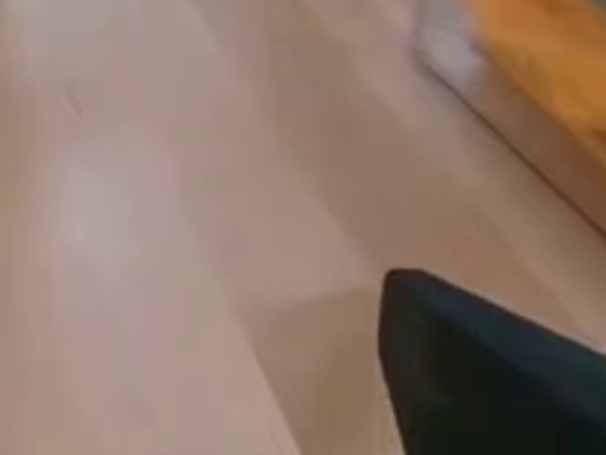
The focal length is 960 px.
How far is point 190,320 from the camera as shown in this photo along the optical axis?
29.9 cm

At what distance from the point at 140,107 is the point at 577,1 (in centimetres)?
16.9

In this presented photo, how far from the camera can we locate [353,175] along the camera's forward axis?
368 millimetres

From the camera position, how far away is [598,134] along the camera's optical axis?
36.2cm

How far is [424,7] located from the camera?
484mm

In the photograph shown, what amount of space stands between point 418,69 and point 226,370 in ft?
0.66

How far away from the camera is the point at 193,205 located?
0.35 metres

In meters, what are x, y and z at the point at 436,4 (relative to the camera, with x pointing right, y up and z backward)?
(0.062, 0.109, -0.488)

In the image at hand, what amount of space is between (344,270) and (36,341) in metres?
0.10

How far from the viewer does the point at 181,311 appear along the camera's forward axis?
0.990 ft

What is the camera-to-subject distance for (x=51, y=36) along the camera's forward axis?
445 millimetres

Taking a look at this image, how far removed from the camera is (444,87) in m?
0.43

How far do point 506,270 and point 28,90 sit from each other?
20.9 centimetres

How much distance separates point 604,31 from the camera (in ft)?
1.07

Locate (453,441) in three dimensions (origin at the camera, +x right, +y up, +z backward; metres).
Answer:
(0.013, -0.020, -0.096)

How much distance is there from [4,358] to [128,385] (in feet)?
0.13

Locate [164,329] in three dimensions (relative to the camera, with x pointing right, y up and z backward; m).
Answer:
(-0.043, -0.031, -0.295)
